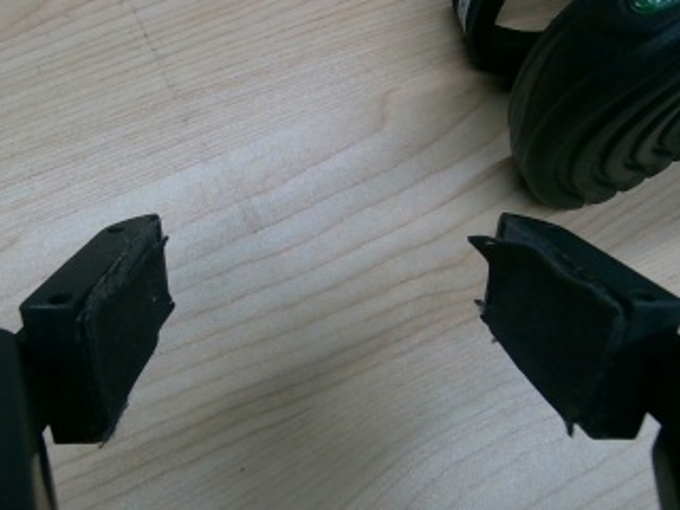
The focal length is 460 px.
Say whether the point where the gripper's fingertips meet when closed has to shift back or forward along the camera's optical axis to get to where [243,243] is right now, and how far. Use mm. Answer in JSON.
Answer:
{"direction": "forward", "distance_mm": 38}

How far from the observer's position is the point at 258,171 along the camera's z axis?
15.4cm

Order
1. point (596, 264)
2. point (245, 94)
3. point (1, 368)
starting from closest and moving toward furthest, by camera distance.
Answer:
point (1, 368), point (596, 264), point (245, 94)

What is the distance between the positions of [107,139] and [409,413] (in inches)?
5.21

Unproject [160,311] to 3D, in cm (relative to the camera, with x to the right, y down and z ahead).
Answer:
(-4.0, 1.3, 9.9)

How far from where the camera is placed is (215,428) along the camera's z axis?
12.7cm

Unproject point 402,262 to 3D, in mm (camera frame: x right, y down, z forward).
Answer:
(20, 2, 150)

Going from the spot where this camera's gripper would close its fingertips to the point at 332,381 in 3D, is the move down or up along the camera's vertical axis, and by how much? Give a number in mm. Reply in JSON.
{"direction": "down", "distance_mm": 41}

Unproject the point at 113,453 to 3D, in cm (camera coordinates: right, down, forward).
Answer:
(-6.2, 5.5, 12.1)

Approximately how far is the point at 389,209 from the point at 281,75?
0.212 ft

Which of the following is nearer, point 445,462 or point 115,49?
point 445,462

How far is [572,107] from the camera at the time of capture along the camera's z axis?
0.118 m

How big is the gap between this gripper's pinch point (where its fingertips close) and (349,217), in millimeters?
46

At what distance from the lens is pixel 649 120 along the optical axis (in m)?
0.122

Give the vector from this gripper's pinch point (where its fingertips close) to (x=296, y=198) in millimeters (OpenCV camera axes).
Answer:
(-9, -14, 45)

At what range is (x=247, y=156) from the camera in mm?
156

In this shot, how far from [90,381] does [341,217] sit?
0.097 meters

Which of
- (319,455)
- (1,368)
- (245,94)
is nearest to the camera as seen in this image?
(1,368)

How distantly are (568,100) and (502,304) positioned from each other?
0.181 ft

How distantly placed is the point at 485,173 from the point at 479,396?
7.5 cm

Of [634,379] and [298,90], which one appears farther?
[298,90]

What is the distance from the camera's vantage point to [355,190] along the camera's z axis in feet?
0.512

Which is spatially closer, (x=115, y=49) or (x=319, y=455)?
(x=319, y=455)

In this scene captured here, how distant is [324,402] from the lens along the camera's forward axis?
133mm

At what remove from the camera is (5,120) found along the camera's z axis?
5.88 inches

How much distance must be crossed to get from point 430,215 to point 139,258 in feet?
0.322

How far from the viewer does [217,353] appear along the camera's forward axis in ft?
0.438
